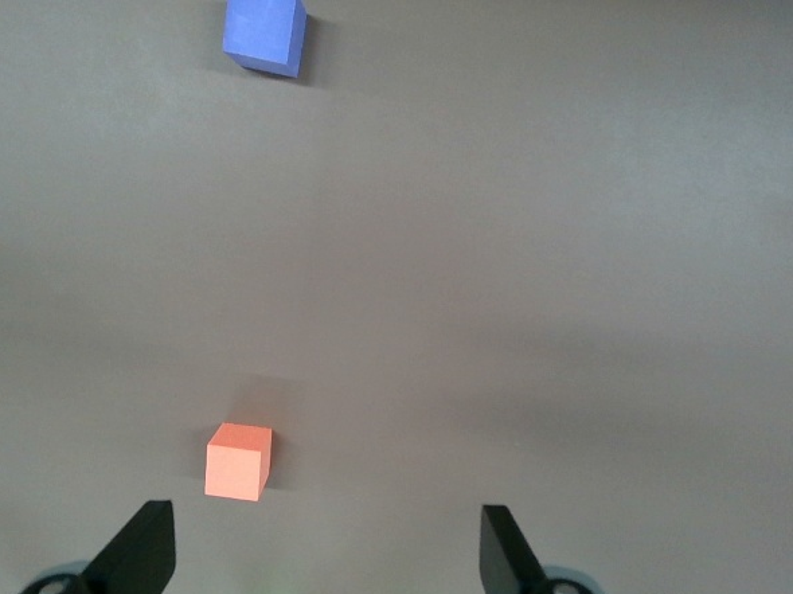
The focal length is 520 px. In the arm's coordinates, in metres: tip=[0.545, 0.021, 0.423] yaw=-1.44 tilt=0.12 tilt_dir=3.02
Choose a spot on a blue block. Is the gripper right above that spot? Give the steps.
Blue block: at (262, 39)
Going straight down, the gripper lands at: (364, 288)
Offset right in the image ≈ -0.088 m
Offset up in the image ≈ 0.236 m
Image right, in the arm's axes = (cos(yaw), sin(yaw)) = (cos(-1.44), sin(-1.44)) = (0.130, -0.991)
Image up, in the arm's axes = (-sin(yaw), cos(yaw)) = (0.991, 0.130)
Move = offset right × image right + offset up × image up = -0.088 × (0.130, -0.991) + 0.236 × (0.991, 0.130) = (0.222, 0.118) m
Goal = tip + move = (0.545, 0.021) + (0.222, 0.118) = (0.767, 0.139) m
Distance to move = √(0.222² + 0.118²) = 0.251 m
Lined up (within 0.02 m)? 0.251 ≥ 0.02, so no
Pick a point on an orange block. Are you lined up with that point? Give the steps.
Orange block: at (238, 449)
Going straight down, the gripper lands at: (364, 288)
Offset right in the image ≈ -0.138 m
Offset up in the image ≈ -0.169 m
Image right, in the arm's axes = (cos(yaw), sin(yaw)) = (cos(-1.44), sin(-1.44)) = (0.130, -0.991)
Image up, in the arm's axes = (-sin(yaw), cos(yaw)) = (0.991, 0.130)
Move = offset right × image right + offset up × image up = -0.138 × (0.130, -0.991) + (-0.169) × (0.991, 0.130) = (-0.185, 0.115) m
Goal = tip + move = (0.545, 0.021) + (-0.185, 0.115) = (0.360, 0.136) m
Distance to move = √((-0.185)² + 0.115²) = 0.218 m
Lined up (within 0.02 m)? 0.218 ≥ 0.02, so no
